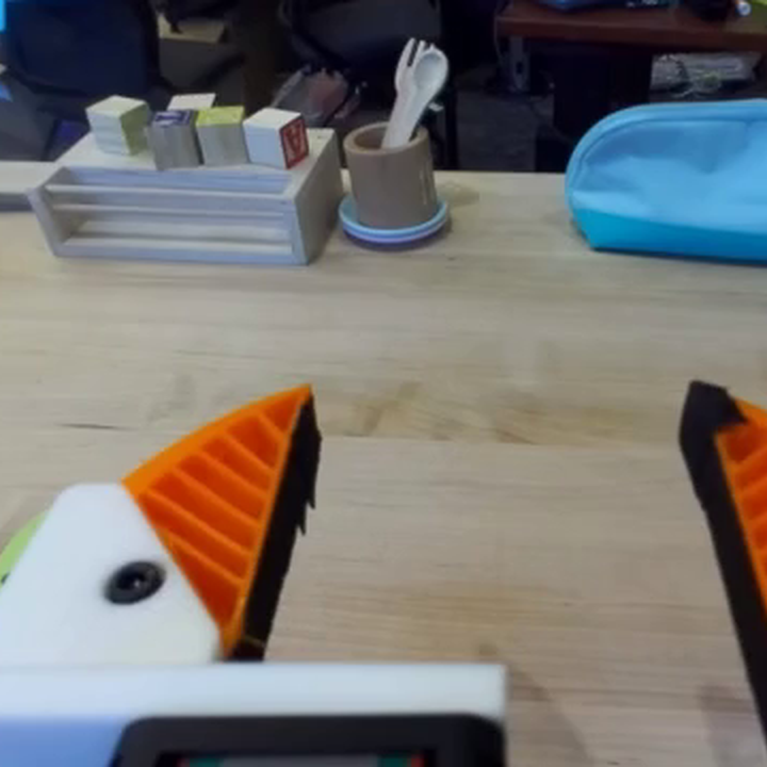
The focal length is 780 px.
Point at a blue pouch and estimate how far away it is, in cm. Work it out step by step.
Position in the image: (765, 182)
Edge pixels: (749, 260), (756, 100)
Apparent size = sqrt((756 - 749)^2 + (260 - 100)^2) = 160 px
Physical size ≈ 10.1 cm
Depth = focal length * physical size / apparent size = 780 * 10.1 / 160 = 49.2 cm
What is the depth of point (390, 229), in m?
0.542
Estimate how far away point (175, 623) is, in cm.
11.0
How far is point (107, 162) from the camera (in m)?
0.537
